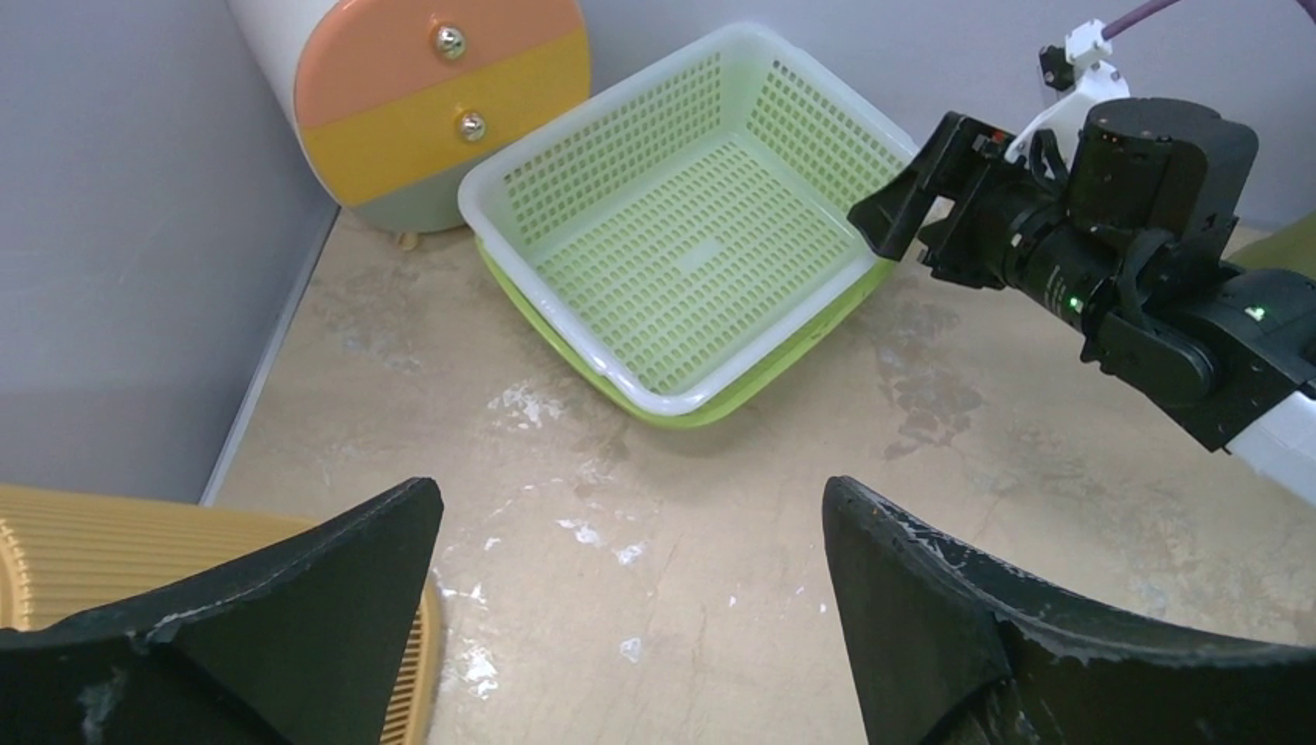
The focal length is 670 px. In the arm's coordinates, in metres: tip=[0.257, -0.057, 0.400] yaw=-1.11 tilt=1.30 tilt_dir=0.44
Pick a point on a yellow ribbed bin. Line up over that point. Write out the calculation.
Yellow ribbed bin: at (93, 550)
Spot straight below the gripper: (605, 642)
Offset right in the image ≈ -0.182 m
Offset up in the image ≈ 0.003 m
Image right, in the arm's axes = (cos(yaw), sin(yaw)) = (cos(-1.11), sin(-1.11)) = (0.445, -0.896)
Image up, in the arm's axes = (-sin(yaw), cos(yaw)) = (0.896, 0.445)
Move = offset right × image right + offset up × image up = -0.182 × (0.445, -0.896) + 0.003 × (0.896, 0.445) = (-0.078, 0.164) m
New position = tip + move = (0.257, -0.057) + (-0.078, 0.164) = (0.179, 0.107) m
Distance to move = √((-0.078)² + 0.164²) = 0.182 m
Lined up before the move (within 0.02 m)? 0.182 ≥ 0.02, so no
